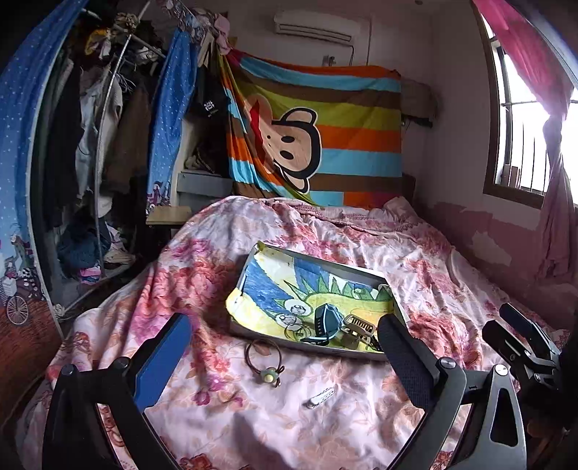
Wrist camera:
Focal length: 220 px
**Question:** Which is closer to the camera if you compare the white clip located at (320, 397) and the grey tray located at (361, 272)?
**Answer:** The white clip.

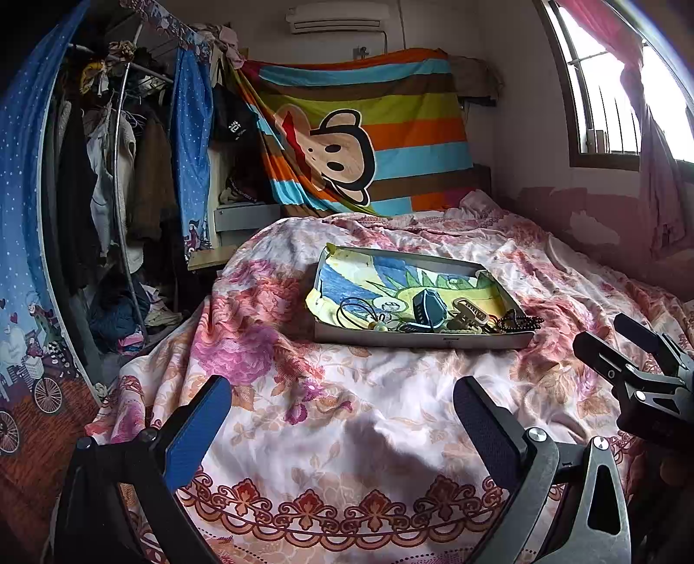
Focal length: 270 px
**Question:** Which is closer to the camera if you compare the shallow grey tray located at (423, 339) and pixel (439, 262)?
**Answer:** The shallow grey tray located at (423, 339).

